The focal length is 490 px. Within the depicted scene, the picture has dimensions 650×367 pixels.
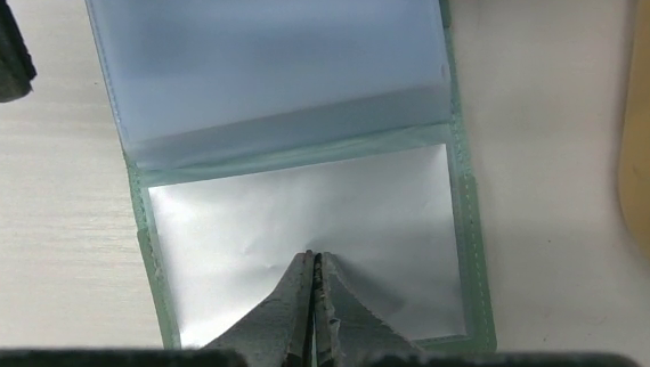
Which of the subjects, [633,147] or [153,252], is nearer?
[633,147]

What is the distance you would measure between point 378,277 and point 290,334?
72 mm

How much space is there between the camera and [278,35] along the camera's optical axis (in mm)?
133

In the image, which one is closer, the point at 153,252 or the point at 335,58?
the point at 335,58

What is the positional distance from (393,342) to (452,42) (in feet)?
0.325

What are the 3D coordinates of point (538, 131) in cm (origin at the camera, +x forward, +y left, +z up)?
(14.9, -6.4, 1.5)

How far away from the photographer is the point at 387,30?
13.3 cm

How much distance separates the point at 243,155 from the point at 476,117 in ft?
0.231

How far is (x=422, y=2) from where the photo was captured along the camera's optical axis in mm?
132

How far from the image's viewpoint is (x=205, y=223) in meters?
0.153

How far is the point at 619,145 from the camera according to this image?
0.148 m

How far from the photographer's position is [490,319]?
15.4cm

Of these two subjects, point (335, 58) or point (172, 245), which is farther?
point (172, 245)

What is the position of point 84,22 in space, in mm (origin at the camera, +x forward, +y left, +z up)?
(151, 73, 49)

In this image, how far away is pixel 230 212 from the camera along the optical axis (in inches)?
5.95

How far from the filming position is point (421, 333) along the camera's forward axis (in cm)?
15.3

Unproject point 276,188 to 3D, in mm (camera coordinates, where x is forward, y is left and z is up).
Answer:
(149, 15, -2)

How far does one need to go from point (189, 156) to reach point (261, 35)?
4.0cm

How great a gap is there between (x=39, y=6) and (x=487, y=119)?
14.1cm

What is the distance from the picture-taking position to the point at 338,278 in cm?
11.8

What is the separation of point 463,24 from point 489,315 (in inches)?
3.50
